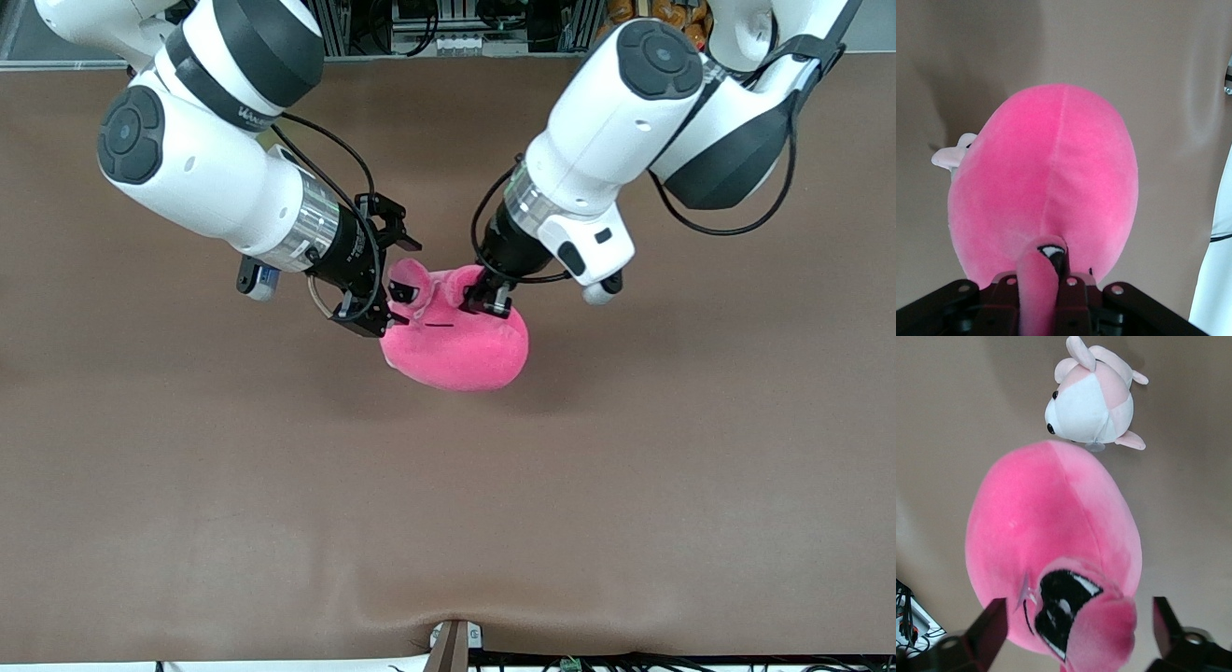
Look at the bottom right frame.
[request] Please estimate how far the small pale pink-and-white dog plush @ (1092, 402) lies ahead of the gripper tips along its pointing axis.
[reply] Around 6.8 in to go.
